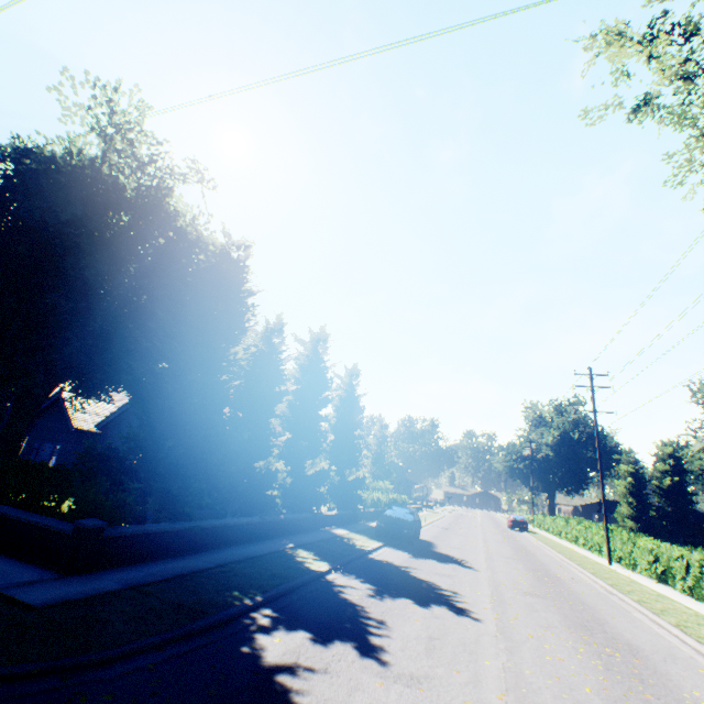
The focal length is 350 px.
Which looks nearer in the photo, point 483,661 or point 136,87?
point 483,661

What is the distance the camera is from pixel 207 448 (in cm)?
1051

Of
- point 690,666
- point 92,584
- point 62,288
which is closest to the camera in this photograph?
point 92,584

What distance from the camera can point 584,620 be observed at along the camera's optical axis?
902cm

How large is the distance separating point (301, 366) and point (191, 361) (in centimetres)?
864

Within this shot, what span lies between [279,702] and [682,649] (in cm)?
959

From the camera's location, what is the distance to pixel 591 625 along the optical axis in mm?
8734

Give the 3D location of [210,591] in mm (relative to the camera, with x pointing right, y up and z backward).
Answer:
(-2795, -4731, -6961)

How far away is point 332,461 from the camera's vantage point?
77.5 feet

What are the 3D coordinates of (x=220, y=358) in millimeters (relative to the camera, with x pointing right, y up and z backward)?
(-4370, -201, -11703)

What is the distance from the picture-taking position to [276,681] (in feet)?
14.7

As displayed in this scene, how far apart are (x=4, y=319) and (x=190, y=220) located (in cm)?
804

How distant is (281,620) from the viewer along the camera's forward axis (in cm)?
635

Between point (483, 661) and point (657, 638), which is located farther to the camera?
point (657, 638)

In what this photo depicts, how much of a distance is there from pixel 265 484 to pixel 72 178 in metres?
11.5

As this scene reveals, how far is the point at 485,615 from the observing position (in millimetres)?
8281

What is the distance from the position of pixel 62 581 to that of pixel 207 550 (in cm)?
419

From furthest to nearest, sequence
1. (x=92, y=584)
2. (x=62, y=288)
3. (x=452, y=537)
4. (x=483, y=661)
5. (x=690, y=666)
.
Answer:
(x=452, y=537)
(x=62, y=288)
(x=690, y=666)
(x=92, y=584)
(x=483, y=661)

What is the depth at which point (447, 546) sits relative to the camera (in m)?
18.9

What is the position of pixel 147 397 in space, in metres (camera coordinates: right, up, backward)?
(-6.00, -1.34, -10.35)

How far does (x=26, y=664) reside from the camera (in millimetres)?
3912

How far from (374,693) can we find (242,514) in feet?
32.2

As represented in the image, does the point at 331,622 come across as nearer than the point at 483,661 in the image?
No
